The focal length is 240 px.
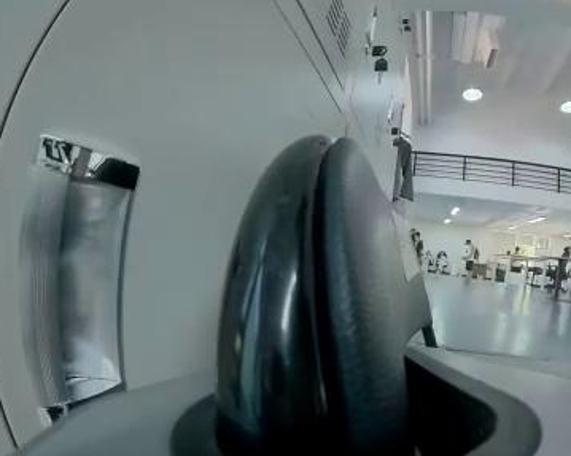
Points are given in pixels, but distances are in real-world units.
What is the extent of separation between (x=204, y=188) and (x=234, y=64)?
0.073m

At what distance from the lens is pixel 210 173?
0.130m

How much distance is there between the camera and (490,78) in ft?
13.801

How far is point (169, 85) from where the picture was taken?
0.326 ft

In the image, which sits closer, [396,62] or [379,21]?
[379,21]

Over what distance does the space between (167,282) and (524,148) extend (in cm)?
805.4

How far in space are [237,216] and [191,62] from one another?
0.088 meters

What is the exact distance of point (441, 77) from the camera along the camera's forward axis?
4.705 meters

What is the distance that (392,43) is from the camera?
1.695 feet

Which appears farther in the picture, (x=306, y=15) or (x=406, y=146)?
(x=406, y=146)

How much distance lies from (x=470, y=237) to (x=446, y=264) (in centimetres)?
111.3

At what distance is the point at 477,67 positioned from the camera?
3912 mm

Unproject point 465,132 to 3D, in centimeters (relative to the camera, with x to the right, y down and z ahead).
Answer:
(490.6, -281.3, 529.3)

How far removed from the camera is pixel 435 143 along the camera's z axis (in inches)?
228.99

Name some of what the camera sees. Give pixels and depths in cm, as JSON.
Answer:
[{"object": "white cabinet door", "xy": [155, 70], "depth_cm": 9.2}]

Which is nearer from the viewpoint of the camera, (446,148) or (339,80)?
(339,80)

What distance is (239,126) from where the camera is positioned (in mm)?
141

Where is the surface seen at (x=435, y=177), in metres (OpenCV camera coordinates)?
(4.151, -1.504, 5.850)
